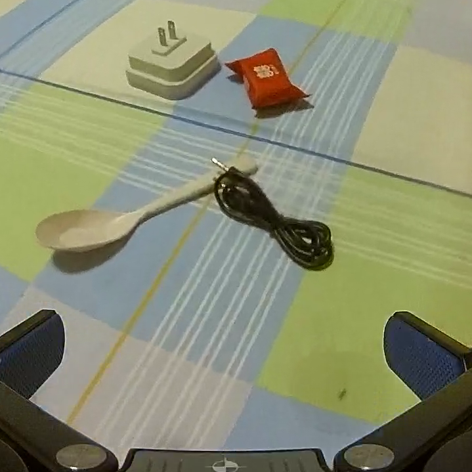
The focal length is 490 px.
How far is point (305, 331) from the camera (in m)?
0.252
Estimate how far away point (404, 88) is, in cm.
38.7
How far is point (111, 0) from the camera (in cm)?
52.0
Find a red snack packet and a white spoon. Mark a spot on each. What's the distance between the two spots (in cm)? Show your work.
Red snack packet: at (267, 85), depth: about 36.6 cm
White spoon: at (81, 230), depth: about 29.6 cm
Gap across the image: about 16.1 cm
Depth gap = 36.6 - 29.6 = 7.0 cm
Total distance = sqrt(gap across the image^2 + depth gap^2) = sqrt(16.1^2 + 7.0^2) = 17.6 cm
